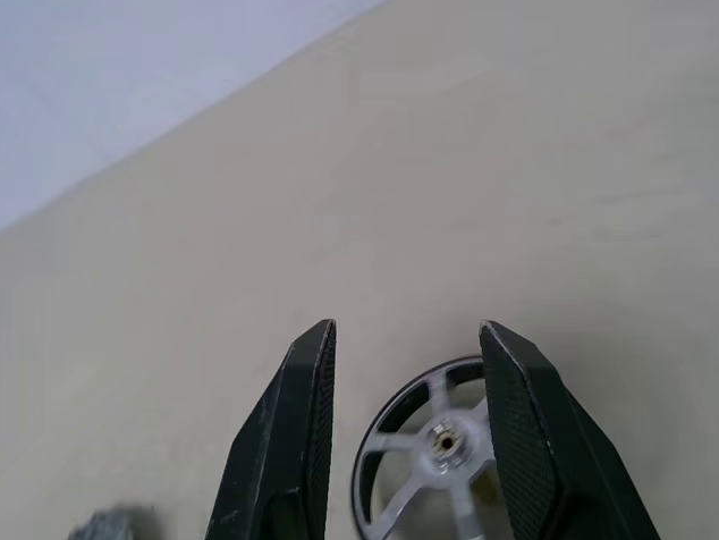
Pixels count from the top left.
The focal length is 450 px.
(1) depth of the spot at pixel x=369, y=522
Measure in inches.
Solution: 5 inches.
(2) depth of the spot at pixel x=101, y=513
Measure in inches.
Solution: 8 inches.
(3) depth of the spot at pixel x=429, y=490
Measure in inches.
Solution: 5 inches.
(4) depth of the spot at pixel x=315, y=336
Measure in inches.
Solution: 3 inches.
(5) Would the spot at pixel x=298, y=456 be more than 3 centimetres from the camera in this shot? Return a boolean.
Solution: True
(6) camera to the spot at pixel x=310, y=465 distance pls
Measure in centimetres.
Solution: 6 centimetres.
